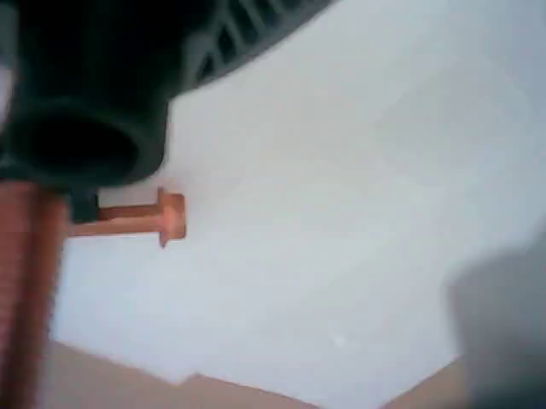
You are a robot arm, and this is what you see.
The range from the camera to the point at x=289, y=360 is 176 mm.
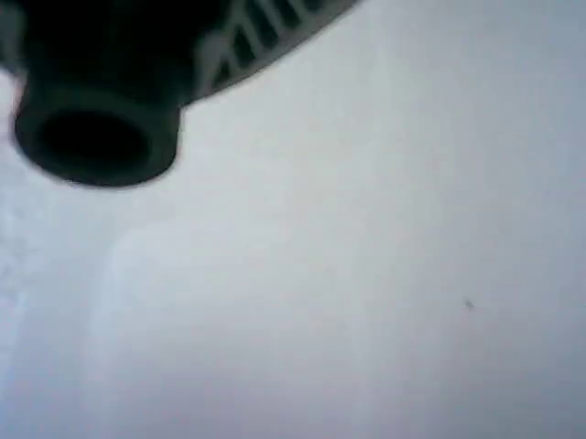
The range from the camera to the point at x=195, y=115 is 197 mm.
